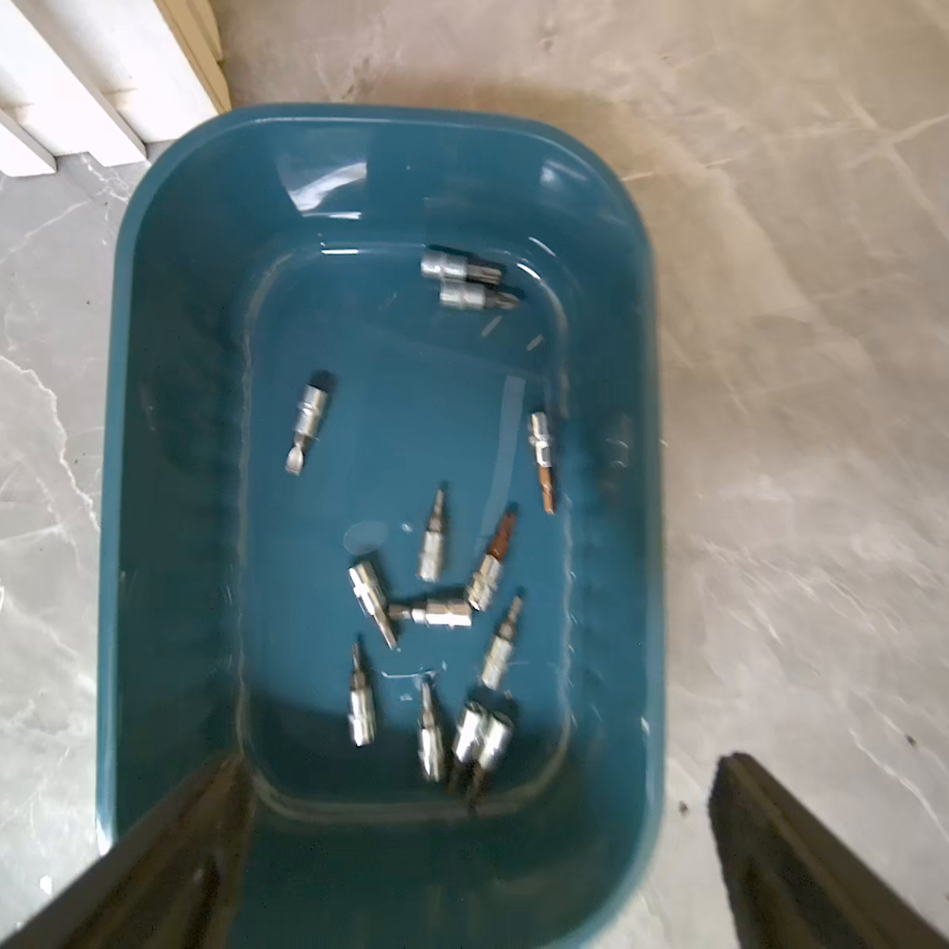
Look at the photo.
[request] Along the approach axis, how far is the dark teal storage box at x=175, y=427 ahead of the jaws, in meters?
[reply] 0.112
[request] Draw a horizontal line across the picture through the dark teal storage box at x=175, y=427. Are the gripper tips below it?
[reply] yes
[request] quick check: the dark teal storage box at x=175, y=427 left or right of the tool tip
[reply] left
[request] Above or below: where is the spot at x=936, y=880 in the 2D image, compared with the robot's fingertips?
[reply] below
